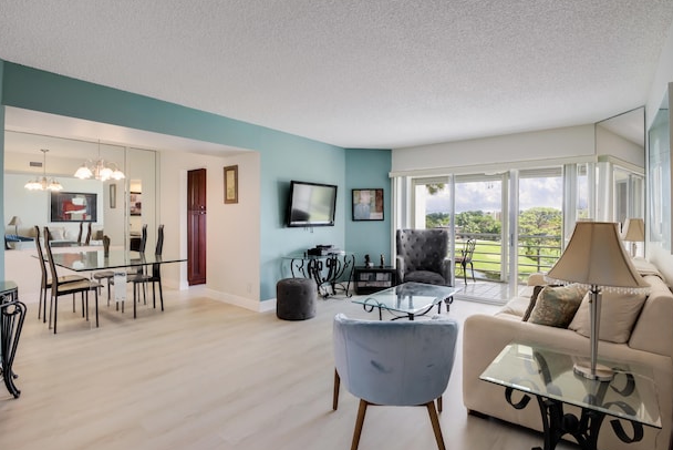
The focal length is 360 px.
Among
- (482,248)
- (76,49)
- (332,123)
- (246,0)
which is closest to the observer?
(246,0)

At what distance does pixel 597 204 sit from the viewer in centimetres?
444

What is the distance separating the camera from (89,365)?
3108 millimetres

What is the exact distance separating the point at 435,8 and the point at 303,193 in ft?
11.7

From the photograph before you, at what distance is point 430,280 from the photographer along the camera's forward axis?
4.86 metres

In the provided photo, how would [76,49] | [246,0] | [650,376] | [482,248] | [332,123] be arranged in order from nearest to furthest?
[650,376], [246,0], [76,49], [332,123], [482,248]

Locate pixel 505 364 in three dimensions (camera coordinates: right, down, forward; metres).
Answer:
(0.83, 0.68, 1.74)

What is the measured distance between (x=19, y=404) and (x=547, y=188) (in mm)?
5997

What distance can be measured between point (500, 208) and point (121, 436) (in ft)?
17.2

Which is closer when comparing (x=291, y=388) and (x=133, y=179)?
(x=291, y=388)

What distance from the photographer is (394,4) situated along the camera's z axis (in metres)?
1.96

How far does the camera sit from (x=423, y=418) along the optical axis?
2.29 metres

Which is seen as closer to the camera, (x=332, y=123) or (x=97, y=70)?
(x=97, y=70)

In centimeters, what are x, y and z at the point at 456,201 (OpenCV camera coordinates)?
(196, -39, 574)

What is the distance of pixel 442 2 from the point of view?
1.93m

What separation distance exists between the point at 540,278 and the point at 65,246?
6883 millimetres

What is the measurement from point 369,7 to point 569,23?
1235 mm

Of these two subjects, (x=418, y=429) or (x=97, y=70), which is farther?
(x=97, y=70)

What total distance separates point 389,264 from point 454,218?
1367 mm

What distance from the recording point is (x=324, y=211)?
574cm

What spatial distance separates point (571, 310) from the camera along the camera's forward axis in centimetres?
215

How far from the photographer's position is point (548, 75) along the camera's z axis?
2.91 metres

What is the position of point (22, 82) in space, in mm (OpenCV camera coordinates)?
(-2556, -1160, 2933)
